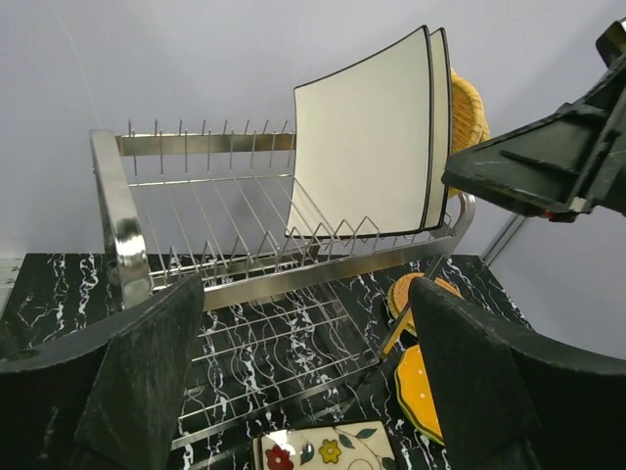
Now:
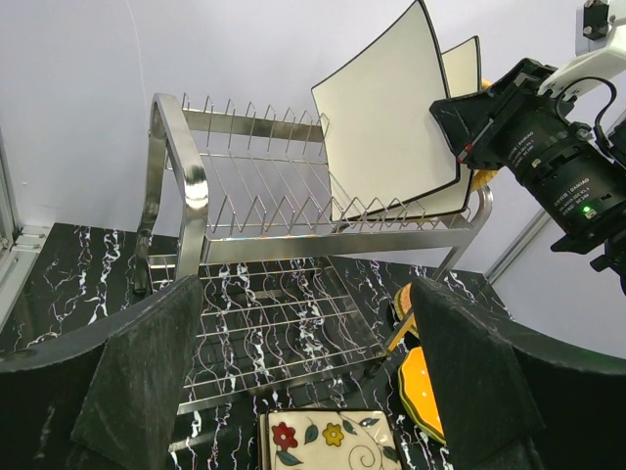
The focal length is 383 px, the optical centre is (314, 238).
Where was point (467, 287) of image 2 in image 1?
[462, 272]
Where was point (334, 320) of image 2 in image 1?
[325, 326]
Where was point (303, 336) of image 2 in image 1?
[295, 346]
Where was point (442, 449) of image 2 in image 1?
[444, 451]
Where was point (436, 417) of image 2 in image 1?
[435, 419]
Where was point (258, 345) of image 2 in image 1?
[248, 361]
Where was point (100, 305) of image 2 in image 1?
hidden
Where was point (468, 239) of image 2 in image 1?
[452, 244]
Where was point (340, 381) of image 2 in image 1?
[336, 391]
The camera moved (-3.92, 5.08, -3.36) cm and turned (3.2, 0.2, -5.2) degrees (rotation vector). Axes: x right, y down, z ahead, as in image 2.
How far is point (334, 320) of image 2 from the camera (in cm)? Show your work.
Same point in image 1: (325, 326)
Lens distortion: small
Corrected for the turn = (325, 326) rotated by (-3.2, -0.2, 5.2) degrees = (315, 349)
Disparity in y = 349 - 320 = 29 px
Pixels from centre = 349 - 238 = 111 px
Depth = (focal length × move down - pixels from centre × move ahead) / disparity = (383 × 5.08 - 111 × (-3.36)) / 29 = (1945.64 - (-372.96)) / 29 = 2318.6 / 29 = 80.0 cm
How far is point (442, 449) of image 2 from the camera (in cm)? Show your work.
Same point in image 1: (444, 451)
Lens distortion: small
Corrected for the turn = (444, 451) rotated by (-3.2, -0.2, 5.2) degrees = (425, 491)
Disparity in y = 491 - 449 = 42 px
Pixels from centre = 491 - 238 = 253 px
Depth = (focal length × move down - pixels from centre × move ahead) / disparity = (383 × 5.08 - 253 × (-3.36)) / 42 = (1945.64 - (-850.08)) / 42 = 2795.72 / 42 = 66.6 cm
